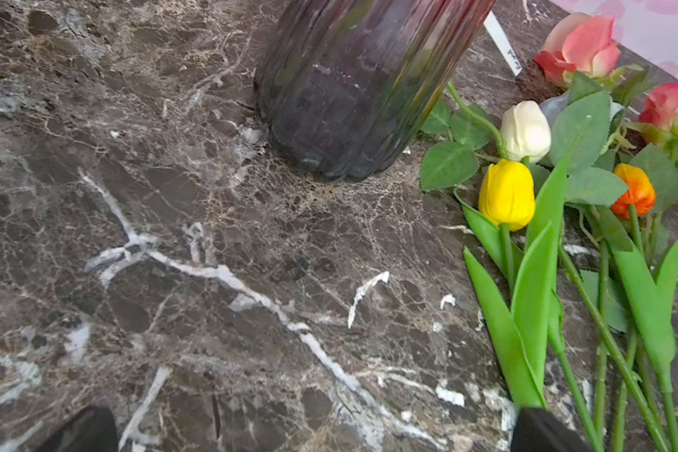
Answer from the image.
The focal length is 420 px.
Suppose the image is rotated so its left edge becomes the top edge. Would the yellow tulip at <509, 192> be below or above the orange tulip at <638, 197>?
Options: above | below
Answer:
above
For an observer opposite the camera and looking at it, does the orange tulip at <638, 197> appear to the left of the yellow tulip at <509, 192>?
Options: no | yes
Answer:
yes
